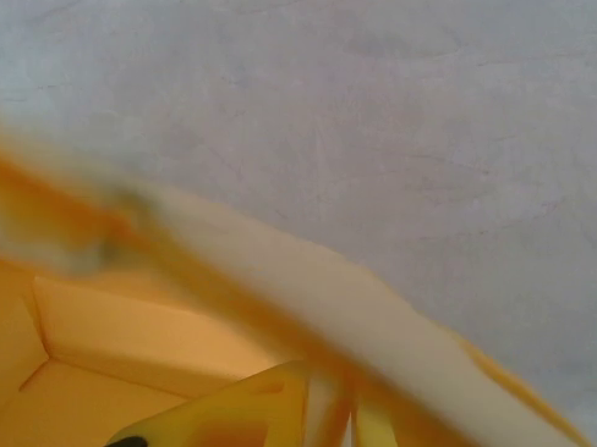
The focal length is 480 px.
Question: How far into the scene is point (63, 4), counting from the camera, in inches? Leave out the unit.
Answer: 10.8

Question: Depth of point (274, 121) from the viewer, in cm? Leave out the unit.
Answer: 21.1

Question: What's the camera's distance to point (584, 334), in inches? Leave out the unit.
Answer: 6.1

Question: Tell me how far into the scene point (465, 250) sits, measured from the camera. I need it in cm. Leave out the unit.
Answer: 17.3

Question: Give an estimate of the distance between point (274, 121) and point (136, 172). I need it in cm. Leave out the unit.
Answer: 6.9

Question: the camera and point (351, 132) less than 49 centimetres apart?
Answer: Yes

